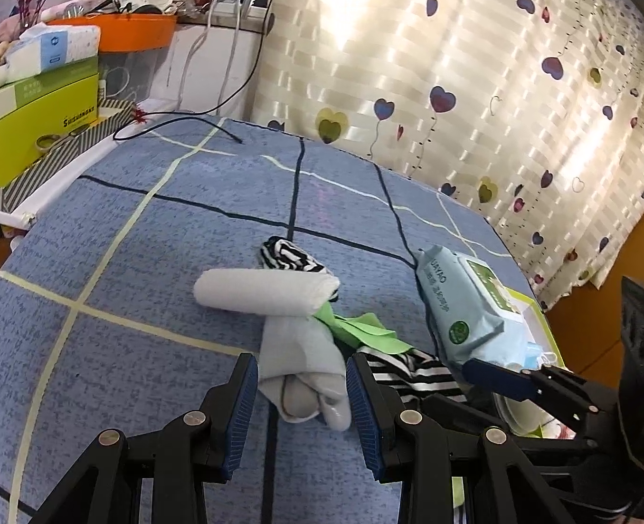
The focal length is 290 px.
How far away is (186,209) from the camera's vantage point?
28.1cm

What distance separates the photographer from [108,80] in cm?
36.8

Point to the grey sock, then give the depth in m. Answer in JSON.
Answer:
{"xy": [304, 373], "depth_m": 0.167}

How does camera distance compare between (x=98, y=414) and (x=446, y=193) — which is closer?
(x=98, y=414)

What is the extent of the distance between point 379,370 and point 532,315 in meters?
0.396

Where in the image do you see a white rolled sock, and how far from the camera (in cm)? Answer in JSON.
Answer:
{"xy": [263, 292], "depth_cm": 18.2}

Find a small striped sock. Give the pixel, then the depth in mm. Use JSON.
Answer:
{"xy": [289, 257], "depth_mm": 256}

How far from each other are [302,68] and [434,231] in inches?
15.79

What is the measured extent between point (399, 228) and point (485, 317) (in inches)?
8.22

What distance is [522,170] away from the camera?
2.048ft

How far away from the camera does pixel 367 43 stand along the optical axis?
451 mm

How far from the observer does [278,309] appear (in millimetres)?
179

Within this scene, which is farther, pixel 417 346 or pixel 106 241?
pixel 417 346

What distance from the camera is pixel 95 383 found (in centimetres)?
13.5

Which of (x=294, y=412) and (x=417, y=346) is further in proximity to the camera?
(x=417, y=346)

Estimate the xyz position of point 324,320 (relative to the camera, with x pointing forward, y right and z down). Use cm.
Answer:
(19.6, 0.2, 3.9)

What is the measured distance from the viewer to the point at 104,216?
9.10 inches

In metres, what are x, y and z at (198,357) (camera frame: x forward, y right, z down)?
(0.181, -0.085, 0.065)

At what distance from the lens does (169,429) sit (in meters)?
0.063

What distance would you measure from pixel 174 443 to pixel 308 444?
0.135 meters
